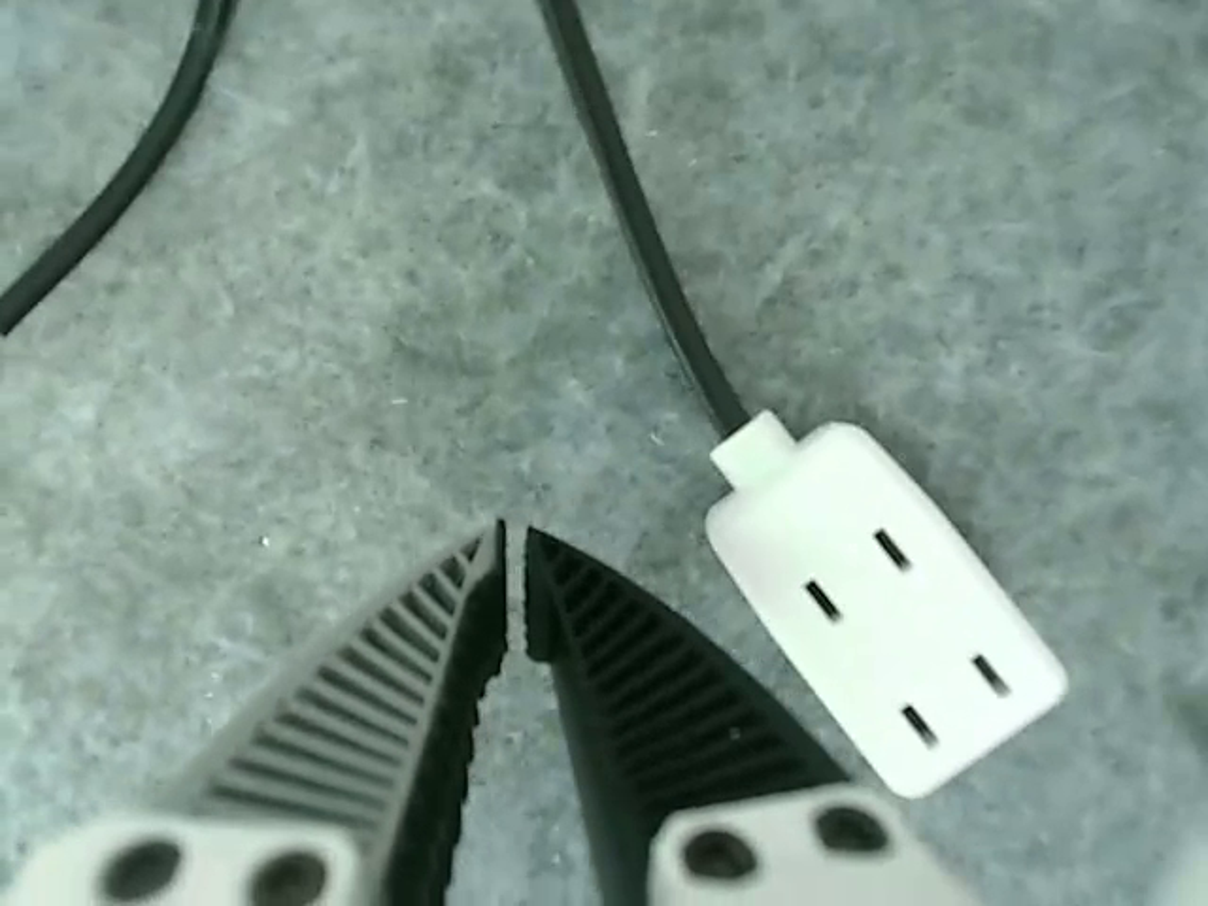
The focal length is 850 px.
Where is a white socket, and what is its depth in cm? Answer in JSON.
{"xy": [882, 604], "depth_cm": 12.3}
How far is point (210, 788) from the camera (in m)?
0.08
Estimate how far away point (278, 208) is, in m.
0.15
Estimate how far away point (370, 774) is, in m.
0.08
